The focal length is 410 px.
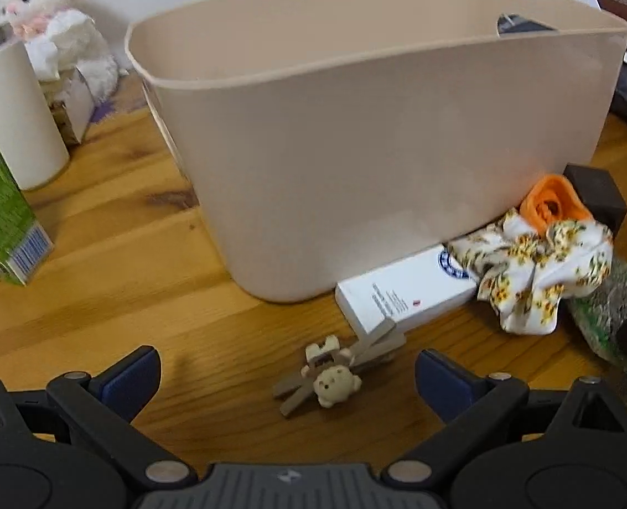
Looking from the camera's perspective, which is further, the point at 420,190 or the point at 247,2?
the point at 247,2

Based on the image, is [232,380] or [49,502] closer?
[49,502]

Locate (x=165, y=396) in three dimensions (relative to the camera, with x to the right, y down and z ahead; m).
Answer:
(-0.066, 0.064, 0.170)

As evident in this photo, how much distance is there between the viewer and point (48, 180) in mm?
319

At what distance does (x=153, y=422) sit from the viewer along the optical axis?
0.162 metres

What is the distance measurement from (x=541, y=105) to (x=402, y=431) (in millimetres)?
157

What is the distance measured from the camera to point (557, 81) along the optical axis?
156 mm

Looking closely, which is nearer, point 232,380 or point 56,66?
point 232,380

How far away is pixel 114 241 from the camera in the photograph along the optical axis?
251mm

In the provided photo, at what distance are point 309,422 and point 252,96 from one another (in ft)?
0.407

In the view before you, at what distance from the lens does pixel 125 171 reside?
313 millimetres

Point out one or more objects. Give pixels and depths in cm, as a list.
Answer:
- wooden table (96, 279): 22.7 cm
- beige plastic bin (345, 141): 13.3 cm
- floral cloth (544, 268): 14.6 cm
- white tumbler (13, 108): 26.4 cm
- plush lamb (51, 14): 35.9 cm
- bear (328, 379): 15.7 cm

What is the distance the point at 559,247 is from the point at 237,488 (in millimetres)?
149

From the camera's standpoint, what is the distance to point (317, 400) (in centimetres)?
15.9

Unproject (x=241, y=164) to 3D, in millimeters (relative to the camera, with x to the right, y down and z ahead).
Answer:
(-23, -29, 130)

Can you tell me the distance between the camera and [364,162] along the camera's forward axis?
143 mm

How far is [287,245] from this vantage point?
0.162m

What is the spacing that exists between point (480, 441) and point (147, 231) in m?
0.237
